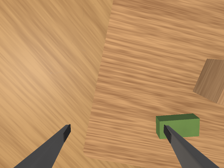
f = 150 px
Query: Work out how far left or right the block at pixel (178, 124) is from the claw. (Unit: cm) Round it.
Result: 10 right
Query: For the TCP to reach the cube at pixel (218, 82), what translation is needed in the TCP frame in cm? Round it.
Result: 13 right, 4 up, 5 forward
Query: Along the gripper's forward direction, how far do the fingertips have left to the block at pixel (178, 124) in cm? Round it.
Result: 7
